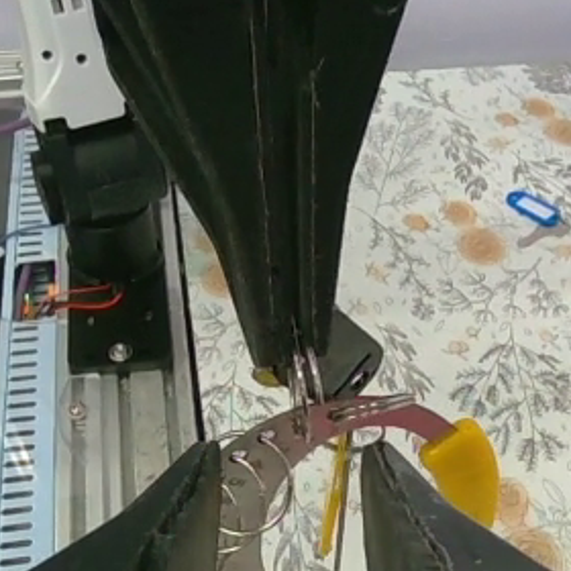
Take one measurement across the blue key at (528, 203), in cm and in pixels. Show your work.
Actual size ~ 4.9 cm
Edges: (508, 191), (559, 222)
Size in pixels = sqrt((559 - 508)**2 + (222 - 191)**2) = 60 px
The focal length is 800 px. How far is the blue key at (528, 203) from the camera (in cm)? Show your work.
Distance = focal length * actual size / size in pixels = 800 * 4.9 / 60 = 65.3 cm
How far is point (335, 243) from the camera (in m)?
0.149
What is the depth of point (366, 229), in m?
0.637
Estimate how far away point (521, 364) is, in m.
0.560
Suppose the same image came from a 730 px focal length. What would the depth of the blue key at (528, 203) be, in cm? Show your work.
Distance = focal length * actual size / size in pixels = 730 * 4.9 / 60 = 59.6 cm
